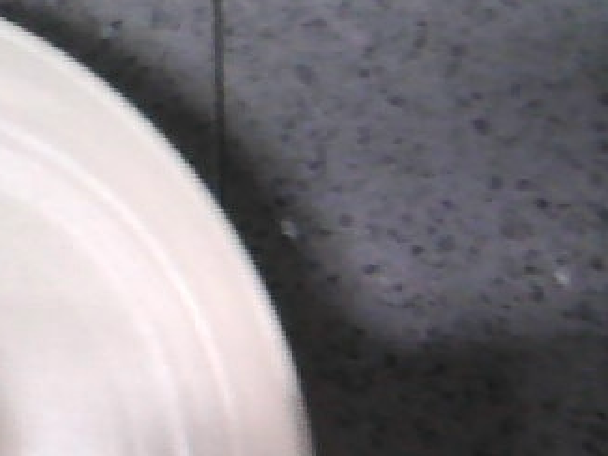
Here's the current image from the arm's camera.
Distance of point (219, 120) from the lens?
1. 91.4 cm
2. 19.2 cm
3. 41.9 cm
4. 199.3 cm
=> 2
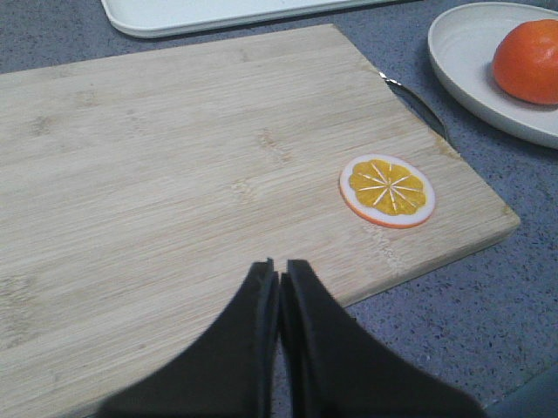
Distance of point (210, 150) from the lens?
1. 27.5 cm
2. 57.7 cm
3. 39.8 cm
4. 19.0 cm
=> 1
